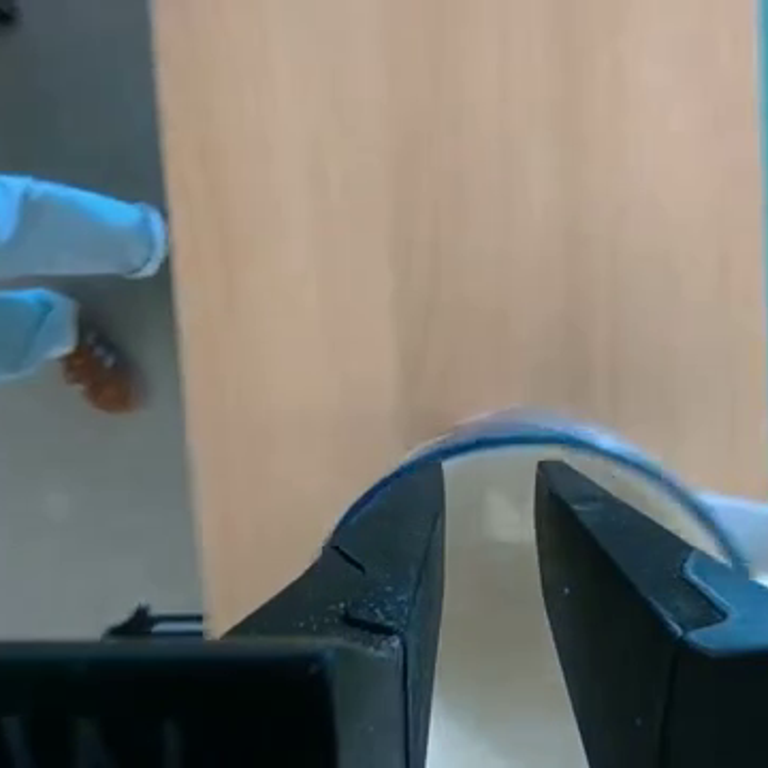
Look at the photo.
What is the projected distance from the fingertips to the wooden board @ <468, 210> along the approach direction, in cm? It's 13.6 cm.
